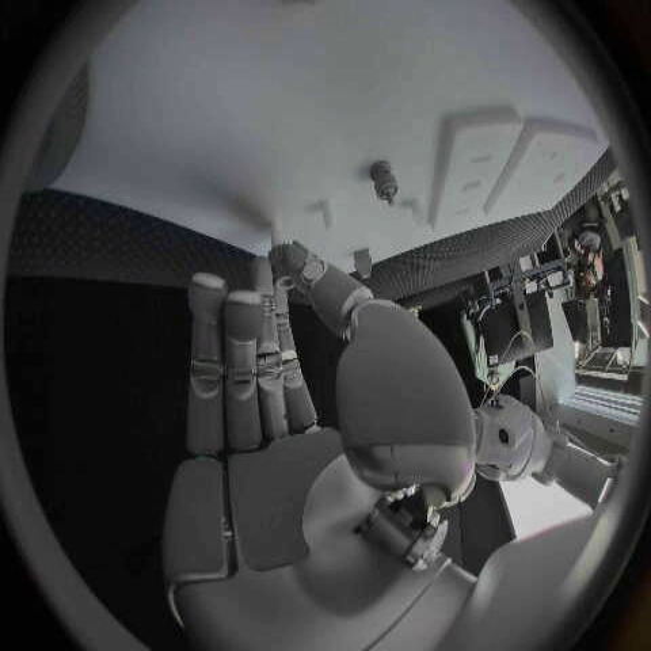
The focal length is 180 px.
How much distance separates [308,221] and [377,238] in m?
0.082

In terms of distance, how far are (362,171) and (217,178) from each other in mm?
83

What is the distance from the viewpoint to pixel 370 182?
104 millimetres

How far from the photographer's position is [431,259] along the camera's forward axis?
11.01 inches

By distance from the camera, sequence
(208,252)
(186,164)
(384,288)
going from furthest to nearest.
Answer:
1. (384,288)
2. (208,252)
3. (186,164)

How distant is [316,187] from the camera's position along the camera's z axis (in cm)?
10.2

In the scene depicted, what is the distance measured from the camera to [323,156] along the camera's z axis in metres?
0.082

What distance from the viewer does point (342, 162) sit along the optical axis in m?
0.087

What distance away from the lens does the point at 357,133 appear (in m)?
0.071

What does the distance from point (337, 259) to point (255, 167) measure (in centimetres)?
14.0

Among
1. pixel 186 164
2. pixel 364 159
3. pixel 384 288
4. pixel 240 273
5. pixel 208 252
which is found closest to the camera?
pixel 186 164

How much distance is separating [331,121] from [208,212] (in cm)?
8.4

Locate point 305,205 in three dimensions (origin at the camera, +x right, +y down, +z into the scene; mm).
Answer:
(-10, -66, 115)

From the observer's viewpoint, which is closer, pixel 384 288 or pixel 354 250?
pixel 354 250

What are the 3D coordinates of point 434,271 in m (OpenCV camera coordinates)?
(0.259, -0.096, 0.360)

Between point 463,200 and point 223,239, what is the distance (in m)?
0.199

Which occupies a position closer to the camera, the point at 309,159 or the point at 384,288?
the point at 309,159

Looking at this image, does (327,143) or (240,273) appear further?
(240,273)

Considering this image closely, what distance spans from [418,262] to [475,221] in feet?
0.412

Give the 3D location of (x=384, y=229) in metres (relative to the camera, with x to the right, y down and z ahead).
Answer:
(0.063, -0.075, 0.164)

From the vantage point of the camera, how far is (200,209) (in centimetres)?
8.9

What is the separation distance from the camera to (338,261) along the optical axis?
0.689ft

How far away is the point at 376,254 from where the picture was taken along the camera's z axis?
0.216 metres
